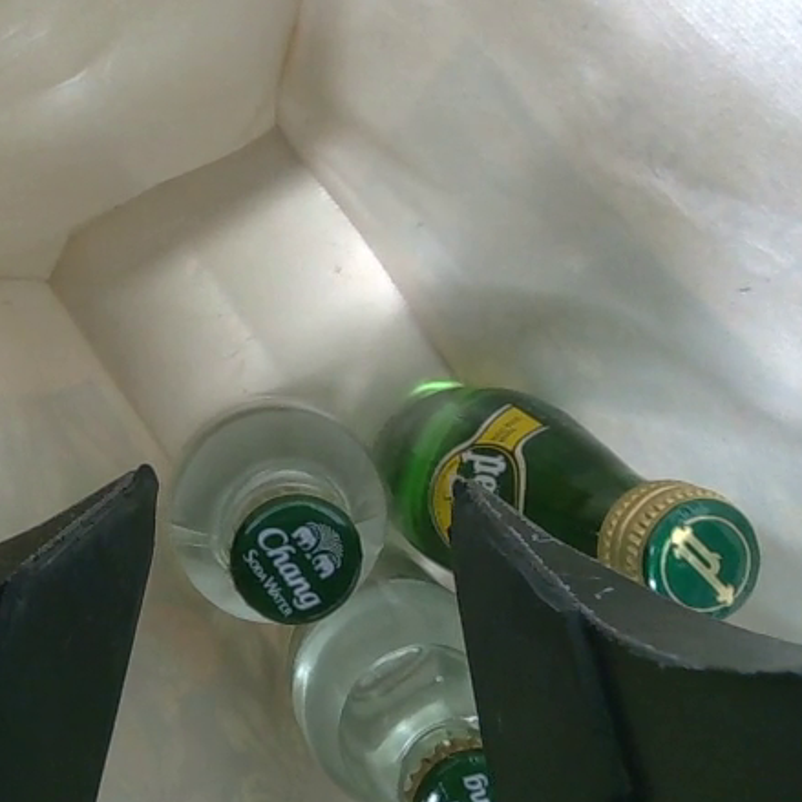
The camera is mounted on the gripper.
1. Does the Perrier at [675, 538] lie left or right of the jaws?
right
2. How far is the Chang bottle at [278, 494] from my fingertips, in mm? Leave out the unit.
5
